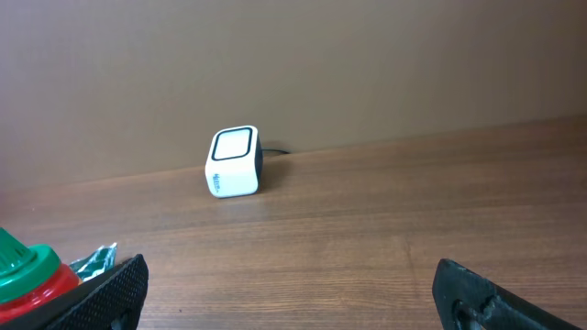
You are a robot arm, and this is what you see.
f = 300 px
(1) In which direction and by how much should the end effector translate sideways to align with the ribbed green cap at <29, 264>, in inches?
Solution: 8.9 to the left
(2) What distance along the pointing axis separates the jaws from the ribbed green cap at <29, 264>, in inches?
Solution: 4.8
